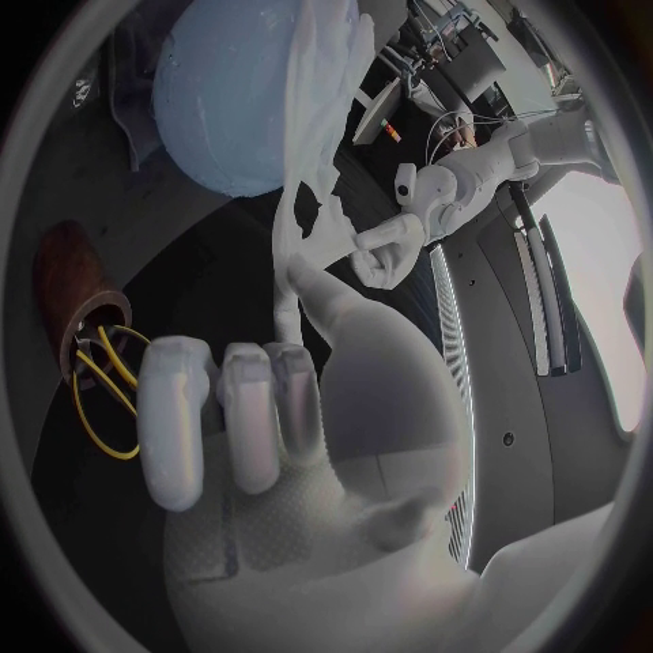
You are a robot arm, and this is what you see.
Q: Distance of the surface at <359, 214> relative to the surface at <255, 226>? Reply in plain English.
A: About 0.90 m, straight-line.
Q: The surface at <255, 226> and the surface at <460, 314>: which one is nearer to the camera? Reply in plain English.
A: The surface at <255, 226> is the nearer one.
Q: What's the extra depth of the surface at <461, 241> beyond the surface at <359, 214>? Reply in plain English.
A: The gap is 0.50 m.
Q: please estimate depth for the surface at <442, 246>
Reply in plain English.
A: Roughly 2.08 m from the viewpoint.
